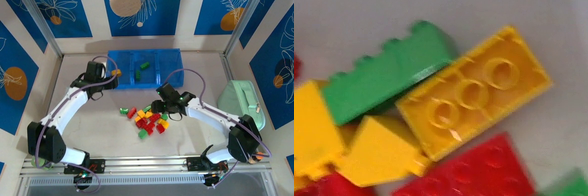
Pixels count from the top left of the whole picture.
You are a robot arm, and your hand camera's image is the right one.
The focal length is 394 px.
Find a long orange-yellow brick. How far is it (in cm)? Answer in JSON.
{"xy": [471, 92], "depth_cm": 17.8}
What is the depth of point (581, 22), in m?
0.182
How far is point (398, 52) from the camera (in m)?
0.176
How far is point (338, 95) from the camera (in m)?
0.185
